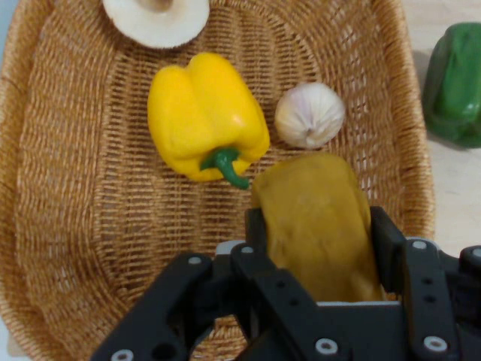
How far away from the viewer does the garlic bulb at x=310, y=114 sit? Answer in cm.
31.0 centimeters, roughly.
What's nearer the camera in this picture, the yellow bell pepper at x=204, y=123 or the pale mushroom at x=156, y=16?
the yellow bell pepper
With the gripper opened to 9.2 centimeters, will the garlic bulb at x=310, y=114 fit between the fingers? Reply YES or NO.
YES
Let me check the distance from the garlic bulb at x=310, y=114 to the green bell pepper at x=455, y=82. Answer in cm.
About 10.3 centimeters.
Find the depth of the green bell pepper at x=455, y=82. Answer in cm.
The green bell pepper at x=455, y=82 sits about 31.6 centimeters away.
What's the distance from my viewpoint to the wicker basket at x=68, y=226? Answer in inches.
Maybe 12.4 inches.
